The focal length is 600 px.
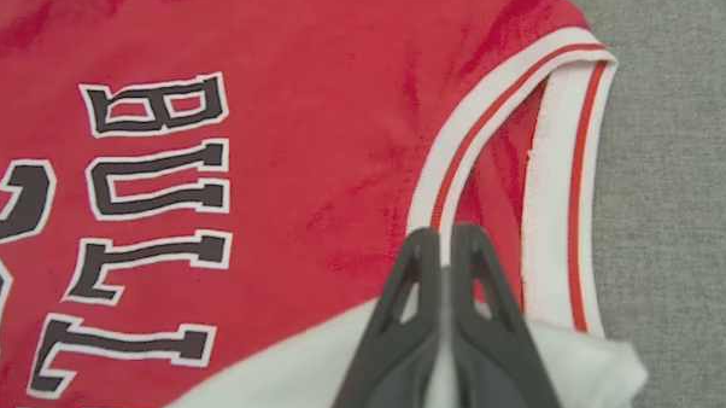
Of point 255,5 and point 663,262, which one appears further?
point 255,5

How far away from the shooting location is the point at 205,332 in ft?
0.637

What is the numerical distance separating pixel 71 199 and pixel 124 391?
78mm

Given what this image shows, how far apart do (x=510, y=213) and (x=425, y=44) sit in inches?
2.90

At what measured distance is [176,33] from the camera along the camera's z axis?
9.88 inches

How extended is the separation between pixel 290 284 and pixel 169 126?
8.2 centimetres

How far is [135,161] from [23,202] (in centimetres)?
4.5

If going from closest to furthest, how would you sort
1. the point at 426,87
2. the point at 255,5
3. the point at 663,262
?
the point at 663,262 < the point at 426,87 < the point at 255,5

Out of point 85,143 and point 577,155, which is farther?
point 85,143

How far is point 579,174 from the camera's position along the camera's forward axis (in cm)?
19.5

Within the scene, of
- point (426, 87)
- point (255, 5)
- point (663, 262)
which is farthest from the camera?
point (255, 5)

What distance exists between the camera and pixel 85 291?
211mm

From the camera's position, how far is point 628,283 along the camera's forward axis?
0.182 metres

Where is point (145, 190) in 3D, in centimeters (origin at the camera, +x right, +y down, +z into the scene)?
(-7.8, -0.5, 22.4)

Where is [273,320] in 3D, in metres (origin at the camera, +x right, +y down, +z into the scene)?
(-0.028, 0.037, 0.191)

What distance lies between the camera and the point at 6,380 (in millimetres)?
204

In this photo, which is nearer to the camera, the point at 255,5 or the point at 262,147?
the point at 262,147

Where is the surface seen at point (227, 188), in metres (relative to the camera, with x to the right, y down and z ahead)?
(-0.047, -0.005, 0.215)

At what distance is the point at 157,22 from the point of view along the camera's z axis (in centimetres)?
25.7

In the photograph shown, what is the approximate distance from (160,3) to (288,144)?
0.323 feet

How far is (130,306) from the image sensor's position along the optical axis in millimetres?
205

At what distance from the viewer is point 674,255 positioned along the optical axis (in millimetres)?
183

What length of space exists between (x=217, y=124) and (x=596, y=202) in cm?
13.8
